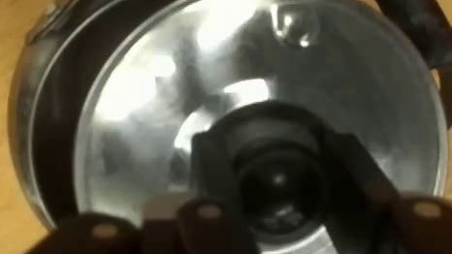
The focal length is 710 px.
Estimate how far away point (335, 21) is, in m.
0.171
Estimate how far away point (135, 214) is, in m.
0.176
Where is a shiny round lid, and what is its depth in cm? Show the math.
Position in the image: (265, 40)
Edge pixels: (82, 111), (432, 78)
Span in the image = √((432 − 82)² + (111 − 78)²) = 352 px
Actual span ≈ 8.7 cm
Distance from the camera = focal length × actual span ÷ span in the image = 710 × 8.7 ÷ 352 = 17.5 cm
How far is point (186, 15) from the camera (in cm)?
16.9
